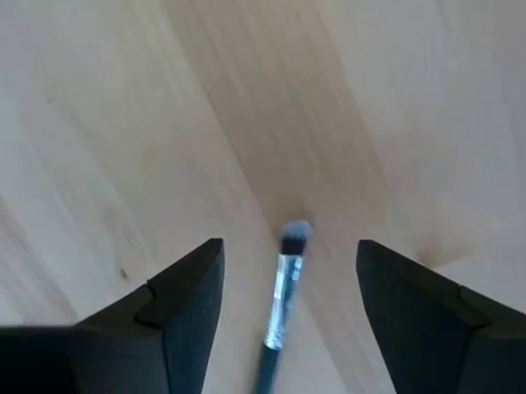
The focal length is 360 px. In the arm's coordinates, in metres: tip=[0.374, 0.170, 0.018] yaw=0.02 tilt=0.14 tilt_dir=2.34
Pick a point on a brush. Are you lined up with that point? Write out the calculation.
Brush: pixel (298, 229)
Where the gripper would land: (295, 223)
Error right in the image ≈ 0.001 m
Error up in the image ≈ -0.003 m
Image right, in the arm's axes = (cos(yaw), sin(yaw)) = (cos(0.02), sin(0.02)) = (1.000, 0.020)
Image up, in the arm's axes = (-sin(yaw), cos(yaw)) = (-0.020, 1.000)
Move = error right × image right + error up × image up = 0.001 × (1.000, 0.020) + (-0.003) × (-0.020, 1.000) = (0.001, -0.003) m
Goal = tip + move = (0.374, 0.170) + (0.001, -0.003) = (0.375, 0.167) m
Distance to move = √(0.001² + (-0.003)²) = 0.003 m
Lined up (within 0.02 m)? 0.003 < 0.02, so yes
